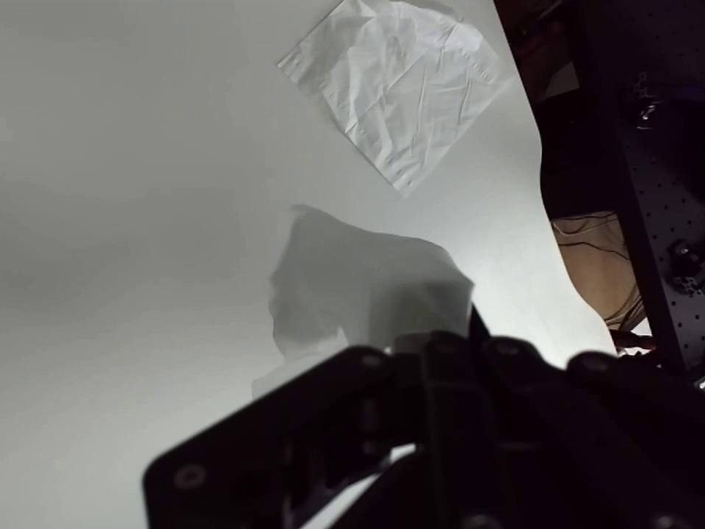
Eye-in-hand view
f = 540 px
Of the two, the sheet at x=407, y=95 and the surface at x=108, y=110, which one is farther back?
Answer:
The sheet at x=407, y=95 is deeper.
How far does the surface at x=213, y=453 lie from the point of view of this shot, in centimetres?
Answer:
That's 9.0 centimetres.
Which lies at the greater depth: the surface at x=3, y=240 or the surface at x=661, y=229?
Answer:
The surface at x=661, y=229, I'd say.
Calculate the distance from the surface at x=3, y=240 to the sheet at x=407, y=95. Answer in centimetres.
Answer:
Around 45.3 centimetres.
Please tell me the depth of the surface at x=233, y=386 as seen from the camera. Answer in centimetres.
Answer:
57.4 centimetres or so.
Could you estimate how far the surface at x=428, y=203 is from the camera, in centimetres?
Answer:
About 64.1 centimetres.
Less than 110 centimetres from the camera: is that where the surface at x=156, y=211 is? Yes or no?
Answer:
yes
